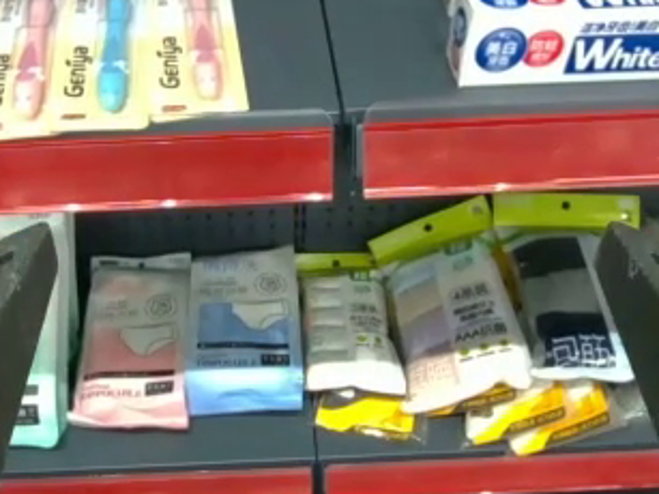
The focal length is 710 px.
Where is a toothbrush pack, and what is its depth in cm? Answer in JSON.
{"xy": [196, 78], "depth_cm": 38.2}
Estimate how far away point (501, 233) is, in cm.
72.3
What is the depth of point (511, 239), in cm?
72.0
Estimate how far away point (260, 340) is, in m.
0.71
